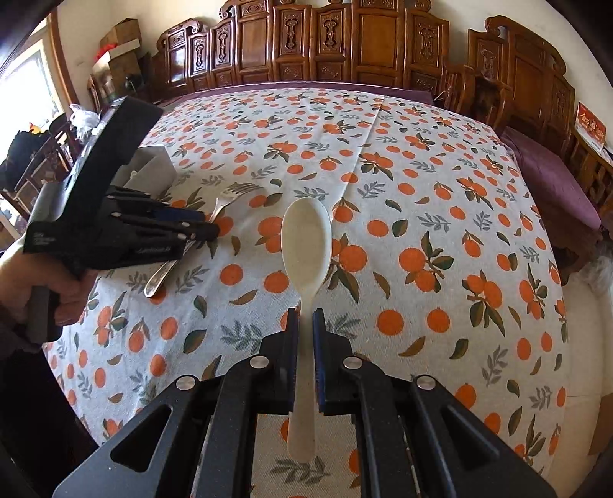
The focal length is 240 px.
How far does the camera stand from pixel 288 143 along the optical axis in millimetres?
331

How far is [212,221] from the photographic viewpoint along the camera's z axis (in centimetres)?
24.1

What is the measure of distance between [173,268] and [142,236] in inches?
3.59

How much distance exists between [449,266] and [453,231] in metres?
0.048

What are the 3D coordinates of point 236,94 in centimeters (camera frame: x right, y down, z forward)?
(-21.4, -50.9, 58.1)

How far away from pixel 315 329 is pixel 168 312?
15.2 centimetres

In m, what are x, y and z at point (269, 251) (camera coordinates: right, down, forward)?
(-0.032, -0.006, 0.214)

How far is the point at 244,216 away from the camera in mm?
243

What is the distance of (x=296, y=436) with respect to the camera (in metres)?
0.087

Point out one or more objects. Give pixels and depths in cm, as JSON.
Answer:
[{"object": "tray", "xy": [153, 161], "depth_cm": 25.7}, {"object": "white spoon", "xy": [307, 238], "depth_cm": 14.7}]

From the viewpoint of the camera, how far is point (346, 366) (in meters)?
0.076

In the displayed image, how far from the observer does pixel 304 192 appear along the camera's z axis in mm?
258

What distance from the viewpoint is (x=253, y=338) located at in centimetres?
16.8

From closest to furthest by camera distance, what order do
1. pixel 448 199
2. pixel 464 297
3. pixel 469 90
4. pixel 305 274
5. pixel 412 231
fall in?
pixel 305 274 < pixel 464 297 < pixel 412 231 < pixel 448 199 < pixel 469 90

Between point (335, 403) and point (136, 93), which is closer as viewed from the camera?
point (335, 403)

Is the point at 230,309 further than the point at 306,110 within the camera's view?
No

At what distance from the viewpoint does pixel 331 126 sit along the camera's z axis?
359 millimetres

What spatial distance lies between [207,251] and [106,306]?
14.2cm
